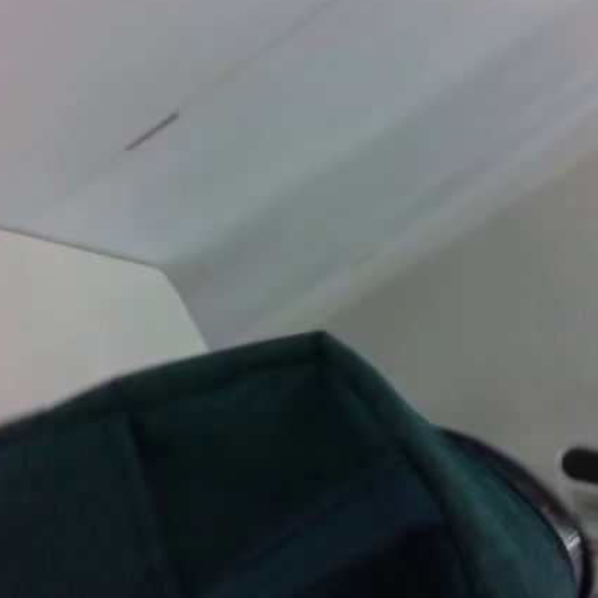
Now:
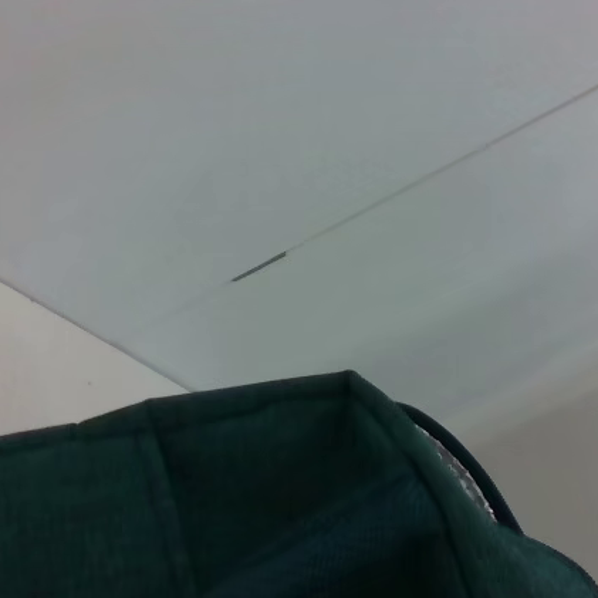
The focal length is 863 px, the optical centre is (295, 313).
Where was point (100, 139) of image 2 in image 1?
out of view
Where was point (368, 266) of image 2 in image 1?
[274, 114]
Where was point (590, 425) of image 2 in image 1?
[542, 221]
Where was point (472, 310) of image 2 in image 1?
[399, 136]
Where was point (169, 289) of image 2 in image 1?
[58, 170]
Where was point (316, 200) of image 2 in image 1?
[196, 60]
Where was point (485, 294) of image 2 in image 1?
[410, 119]
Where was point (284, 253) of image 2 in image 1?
[175, 114]
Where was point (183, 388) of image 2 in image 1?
[107, 256]
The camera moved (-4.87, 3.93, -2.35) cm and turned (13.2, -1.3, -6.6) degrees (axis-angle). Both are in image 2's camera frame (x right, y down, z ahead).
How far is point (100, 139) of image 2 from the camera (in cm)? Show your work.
Same point in image 1: out of view, so can't triangulate
Estimated depth ≈ 42.8 cm
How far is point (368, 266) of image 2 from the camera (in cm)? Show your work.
Same point in image 1: (274, 114)
Lens distortion: small
Without the rotation = (274, 114) rotated by (-13.2, 1.3, 6.6) degrees = (305, 316)
Parallax in x = 305 - 368 = -63 px
Pixels from centre = 305 - 295 = 10 px
Depth = (focal length · move right - pixels from centre · move ahead) / parallax = (863 · (-4.87) - 10 · (-2.35)) / (-63) = (-4202.81 - (-23.5)) / (-63) = -4179.31 / (-63) = 66.3 cm
